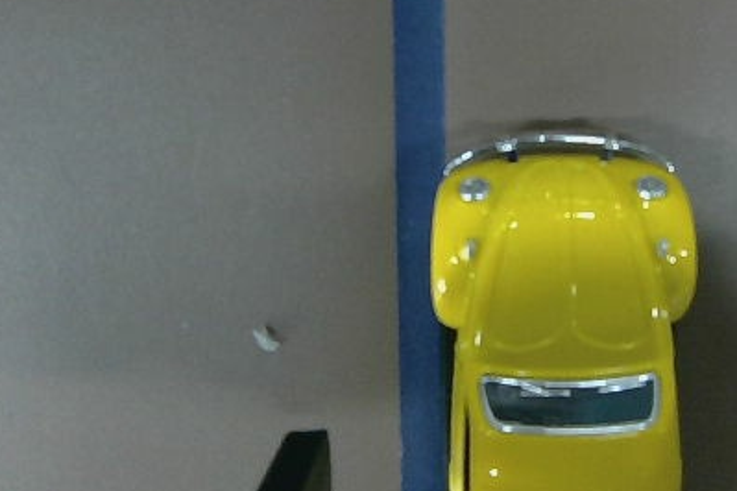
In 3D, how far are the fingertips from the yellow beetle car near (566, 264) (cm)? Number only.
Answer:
4.2
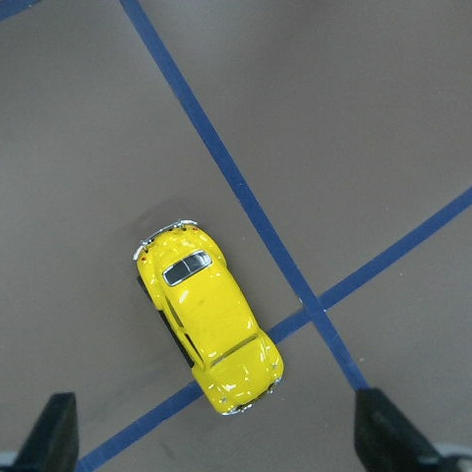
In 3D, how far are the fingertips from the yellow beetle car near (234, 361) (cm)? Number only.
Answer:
8.3
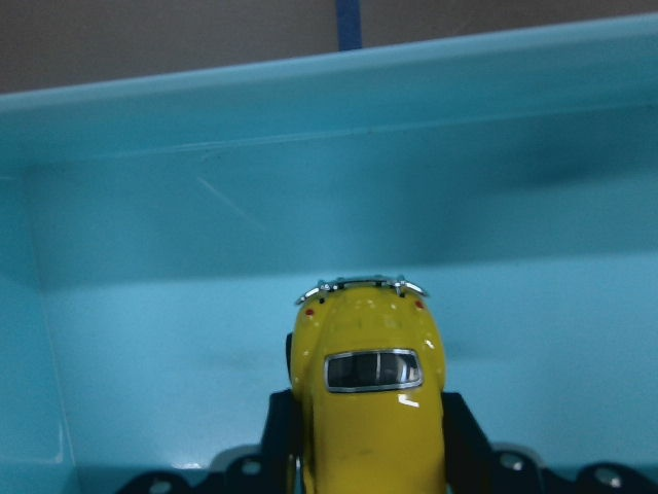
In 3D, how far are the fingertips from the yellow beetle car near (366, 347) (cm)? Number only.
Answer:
4.2
